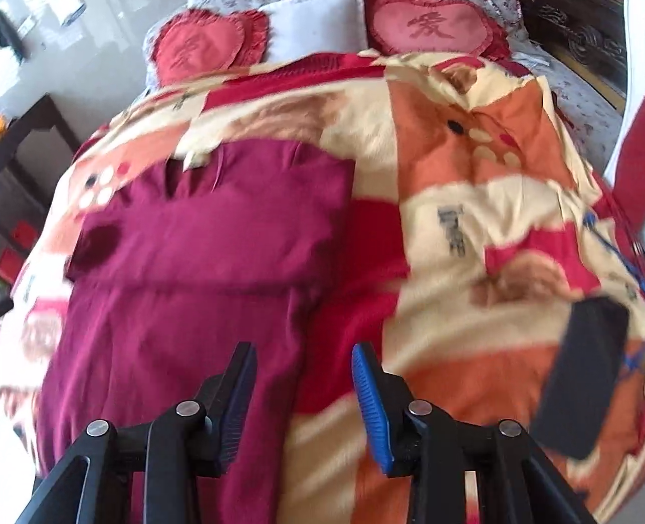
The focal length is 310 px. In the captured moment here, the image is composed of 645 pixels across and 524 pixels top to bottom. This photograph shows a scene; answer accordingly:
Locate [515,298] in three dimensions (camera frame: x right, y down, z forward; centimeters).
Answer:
(18.1, 3.2, 24.7)

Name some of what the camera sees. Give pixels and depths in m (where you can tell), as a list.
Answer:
- black phone (586, 375)
- blanket (480, 234): 0.283 m

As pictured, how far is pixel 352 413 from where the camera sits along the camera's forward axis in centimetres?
20.3

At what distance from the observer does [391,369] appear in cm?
21.7

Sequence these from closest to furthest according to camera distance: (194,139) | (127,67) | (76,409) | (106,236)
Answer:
(76,409), (106,236), (194,139), (127,67)

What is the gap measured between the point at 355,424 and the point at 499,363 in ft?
0.43

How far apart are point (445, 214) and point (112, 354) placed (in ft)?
1.25

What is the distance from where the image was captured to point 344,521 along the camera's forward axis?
16.3 centimetres

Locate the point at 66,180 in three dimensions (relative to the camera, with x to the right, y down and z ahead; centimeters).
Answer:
(-57.2, -19.1, 50.2)

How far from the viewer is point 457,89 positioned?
0.44 metres

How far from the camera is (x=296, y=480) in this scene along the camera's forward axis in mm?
178

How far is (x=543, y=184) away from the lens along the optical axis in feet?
0.93

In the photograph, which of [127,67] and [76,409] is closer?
[76,409]

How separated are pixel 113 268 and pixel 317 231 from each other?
10.58 inches

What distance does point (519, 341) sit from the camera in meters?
0.23

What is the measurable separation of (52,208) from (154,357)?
0.59m

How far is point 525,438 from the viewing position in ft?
0.19

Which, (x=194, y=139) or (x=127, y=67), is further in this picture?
(x=127, y=67)
